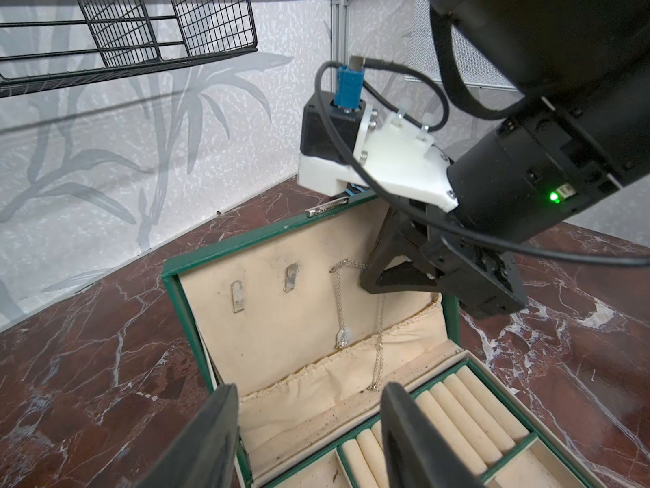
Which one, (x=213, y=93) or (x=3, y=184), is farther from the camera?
(x=213, y=93)

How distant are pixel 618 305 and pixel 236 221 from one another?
0.62m

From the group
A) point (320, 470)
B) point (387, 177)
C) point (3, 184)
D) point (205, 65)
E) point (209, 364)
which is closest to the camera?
point (387, 177)

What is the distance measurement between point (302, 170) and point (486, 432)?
247 mm

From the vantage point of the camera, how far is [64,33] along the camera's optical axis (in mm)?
343

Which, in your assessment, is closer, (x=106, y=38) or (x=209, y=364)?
(x=209, y=364)

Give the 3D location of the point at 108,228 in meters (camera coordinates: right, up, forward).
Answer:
(-0.390, 0.026, 0.465)

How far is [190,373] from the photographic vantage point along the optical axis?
12.76 inches

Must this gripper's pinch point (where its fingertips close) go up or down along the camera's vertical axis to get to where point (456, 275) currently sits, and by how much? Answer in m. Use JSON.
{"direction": "up", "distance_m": 0.035}

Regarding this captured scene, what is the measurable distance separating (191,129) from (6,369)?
0.44 m

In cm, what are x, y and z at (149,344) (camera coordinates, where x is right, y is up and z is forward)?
(-23.6, -12.6, 35.1)

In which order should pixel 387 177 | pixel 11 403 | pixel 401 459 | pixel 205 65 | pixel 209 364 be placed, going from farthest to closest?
pixel 205 65 > pixel 11 403 > pixel 209 364 > pixel 387 177 > pixel 401 459

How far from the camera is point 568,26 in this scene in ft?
0.30

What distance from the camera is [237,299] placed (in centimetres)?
19.3

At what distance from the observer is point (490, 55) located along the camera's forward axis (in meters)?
0.11

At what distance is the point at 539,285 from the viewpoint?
0.43 m

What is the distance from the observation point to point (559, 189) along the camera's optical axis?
5.15 inches

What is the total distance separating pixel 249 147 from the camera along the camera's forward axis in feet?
2.11

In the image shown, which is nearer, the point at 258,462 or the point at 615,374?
the point at 258,462

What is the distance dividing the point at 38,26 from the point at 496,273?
1.841 feet

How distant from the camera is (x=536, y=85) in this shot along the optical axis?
0.11 metres

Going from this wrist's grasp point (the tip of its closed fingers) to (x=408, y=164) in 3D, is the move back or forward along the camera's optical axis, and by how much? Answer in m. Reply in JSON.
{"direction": "forward", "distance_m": 0.060}

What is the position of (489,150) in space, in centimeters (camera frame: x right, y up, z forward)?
(8.3, 4.5, 14.5)

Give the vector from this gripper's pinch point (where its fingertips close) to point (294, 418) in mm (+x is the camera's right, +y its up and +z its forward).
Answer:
(-20, -88, 135)

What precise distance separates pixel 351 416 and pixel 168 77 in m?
0.56

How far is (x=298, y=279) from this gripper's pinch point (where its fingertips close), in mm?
123

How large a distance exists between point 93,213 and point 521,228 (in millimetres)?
578
